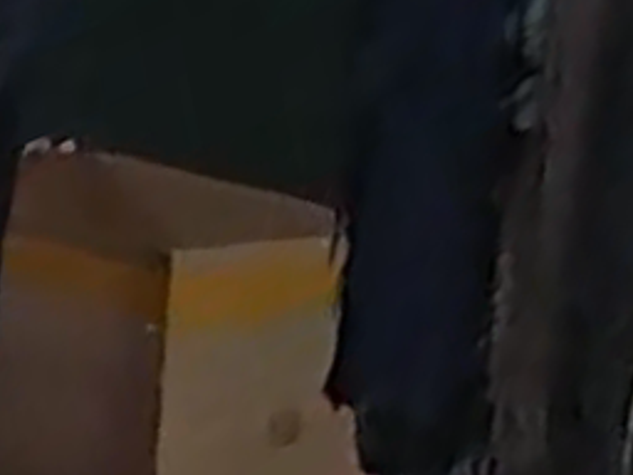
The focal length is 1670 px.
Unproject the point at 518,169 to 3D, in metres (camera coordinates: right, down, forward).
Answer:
(0.159, -0.054, 1.346)

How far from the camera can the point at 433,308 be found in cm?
143.1

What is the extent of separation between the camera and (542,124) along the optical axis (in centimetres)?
132.8

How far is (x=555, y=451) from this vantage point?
133.1cm

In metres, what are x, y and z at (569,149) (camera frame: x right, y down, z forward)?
(0.194, -0.068, 1.305)

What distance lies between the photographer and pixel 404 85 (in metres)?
1.464

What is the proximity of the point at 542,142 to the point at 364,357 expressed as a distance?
0.906 ft

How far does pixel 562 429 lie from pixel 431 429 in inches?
5.97

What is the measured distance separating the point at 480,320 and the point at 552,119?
0.188 meters

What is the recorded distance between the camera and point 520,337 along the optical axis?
135.6cm

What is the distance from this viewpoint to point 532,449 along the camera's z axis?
53.49 inches

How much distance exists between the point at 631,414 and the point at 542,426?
11.8cm

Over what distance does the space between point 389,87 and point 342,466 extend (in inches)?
26.77

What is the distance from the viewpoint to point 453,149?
4.610 ft

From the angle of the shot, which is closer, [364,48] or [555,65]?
[555,65]

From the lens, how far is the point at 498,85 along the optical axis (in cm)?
137.2

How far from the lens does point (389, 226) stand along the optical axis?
145.6 cm

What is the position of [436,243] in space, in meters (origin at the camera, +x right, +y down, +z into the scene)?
(0.101, 0.005, 1.428)

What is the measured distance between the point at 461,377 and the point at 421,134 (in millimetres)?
208
